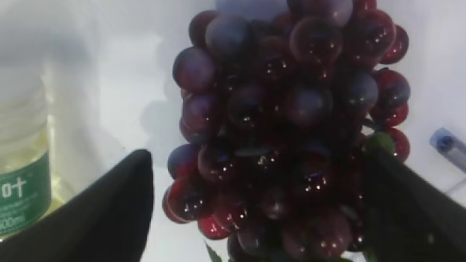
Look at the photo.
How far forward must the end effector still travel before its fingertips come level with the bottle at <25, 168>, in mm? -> around 27 millimeters
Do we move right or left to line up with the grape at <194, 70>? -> left
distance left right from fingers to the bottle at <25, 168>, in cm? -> left 9.1 centimeters
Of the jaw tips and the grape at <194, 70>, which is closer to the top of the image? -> the grape at <194, 70>
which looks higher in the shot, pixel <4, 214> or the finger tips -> the finger tips
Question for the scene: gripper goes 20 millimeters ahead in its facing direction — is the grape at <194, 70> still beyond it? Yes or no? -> yes
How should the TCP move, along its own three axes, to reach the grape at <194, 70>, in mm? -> left 25 millimeters, up 21 millimeters and forward 39 millimeters
